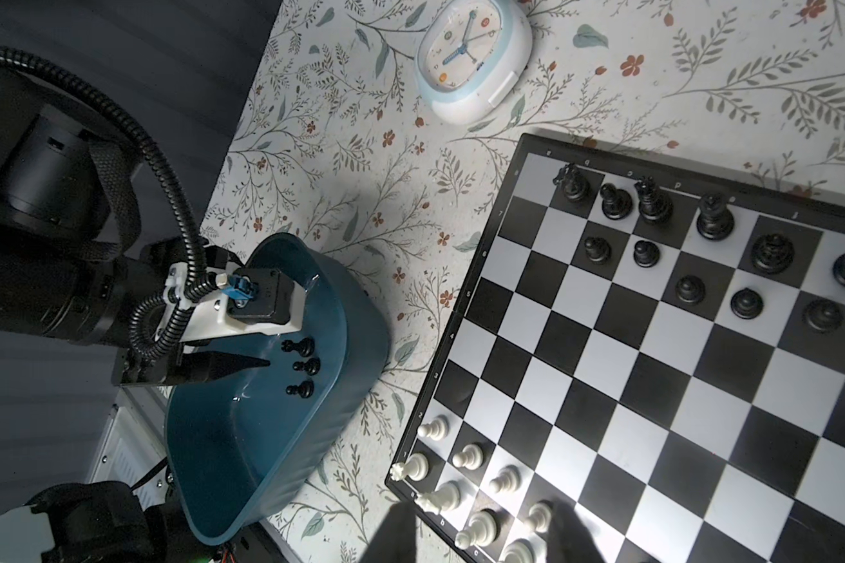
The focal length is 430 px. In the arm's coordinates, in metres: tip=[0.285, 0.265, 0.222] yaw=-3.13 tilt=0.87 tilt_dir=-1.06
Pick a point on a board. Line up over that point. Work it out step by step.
Board: at (688, 438)
Spot straight below the gripper: (641, 449)
Gap right in the picture ≈ 0.027 m
Gap up in the picture ≈ 0.006 m
Picture right, in the arm's axes = (cos(yaw), sin(yaw)) = (cos(-3.13), sin(-3.13)) = (-1.000, -0.012)
Picture up, in the arm's axes = (-sin(yaw), cos(yaw)) = (0.012, -1.000)
Move = gap right * picture right + gap up * picture up = 0.027 * (-1.000, -0.012) + 0.006 * (0.012, -1.000) = (-0.027, -0.006) m
Target = tip + move = (0.285, 0.265) + (-0.027, -0.006) = (0.258, 0.259) m
Length of the move = sqrt((-0.027)^2 + (-0.006)^2) = 0.028 m
Lined up already (within 0.02 m)? 0.028 >= 0.02, so no
